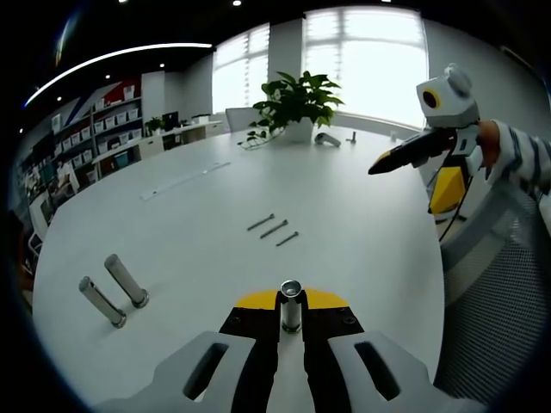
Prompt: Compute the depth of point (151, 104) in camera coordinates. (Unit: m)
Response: 3.114 meters from the camera.

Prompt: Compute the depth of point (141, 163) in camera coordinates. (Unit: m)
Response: 0.646 meters from the camera.

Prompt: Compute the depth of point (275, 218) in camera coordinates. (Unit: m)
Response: 0.282 meters from the camera.

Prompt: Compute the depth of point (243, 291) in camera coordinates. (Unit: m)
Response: 0.171 meters from the camera.

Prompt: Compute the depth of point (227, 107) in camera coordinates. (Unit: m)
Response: 3.180 meters from the camera.

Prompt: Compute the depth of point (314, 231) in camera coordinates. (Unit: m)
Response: 0.256 meters from the camera.

